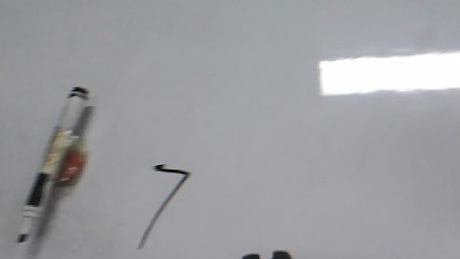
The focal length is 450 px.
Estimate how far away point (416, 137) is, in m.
0.328
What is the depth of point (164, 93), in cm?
40.2
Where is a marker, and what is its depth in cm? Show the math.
Location: (77, 110)
Edge pixels: (24, 241), (85, 88)
Apparent span = sqrt((85 - 24)^2 + (241 - 88)^2) = 165 px
True span: about 13.7 cm
Distance = focal length * true span / apparent span = 450 * 13.7 / 165 = 37.4 cm
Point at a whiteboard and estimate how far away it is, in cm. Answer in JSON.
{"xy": [412, 203], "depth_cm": 31.6}
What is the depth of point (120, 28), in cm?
44.0
